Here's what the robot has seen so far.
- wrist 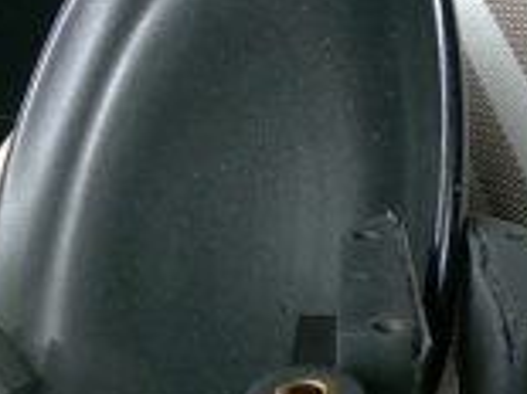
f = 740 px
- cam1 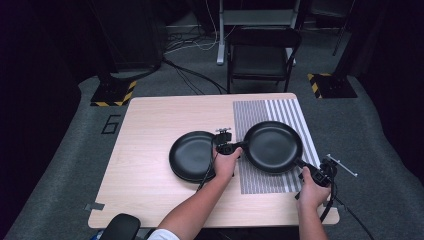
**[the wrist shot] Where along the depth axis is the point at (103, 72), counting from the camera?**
Measured from the camera, the point at (103, 72) is 0.27 meters away.

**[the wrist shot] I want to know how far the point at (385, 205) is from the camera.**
Measured from the camera, the point at (385, 205) is 0.15 meters away.

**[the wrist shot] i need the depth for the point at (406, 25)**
The point at (406, 25) is at a depth of 0.15 meters.

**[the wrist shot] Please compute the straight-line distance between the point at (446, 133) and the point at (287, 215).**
As the crow flies, the point at (446, 133) to the point at (287, 215) is 0.09 meters.

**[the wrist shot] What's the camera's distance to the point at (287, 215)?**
In camera coordinates, the point at (287, 215) has a depth of 0.19 meters.

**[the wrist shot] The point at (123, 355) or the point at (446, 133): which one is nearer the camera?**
Of the two, the point at (123, 355) and the point at (446, 133), the one nearest the camera is the point at (446, 133).

